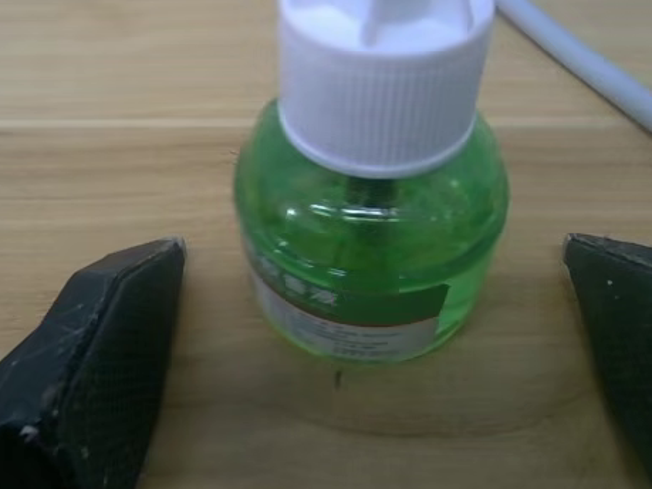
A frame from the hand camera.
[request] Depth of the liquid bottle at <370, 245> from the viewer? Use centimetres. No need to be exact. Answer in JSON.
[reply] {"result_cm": 8}
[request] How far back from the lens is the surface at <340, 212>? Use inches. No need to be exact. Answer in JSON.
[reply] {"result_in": 3}
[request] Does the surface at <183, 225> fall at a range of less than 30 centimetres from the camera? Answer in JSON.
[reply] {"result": true}
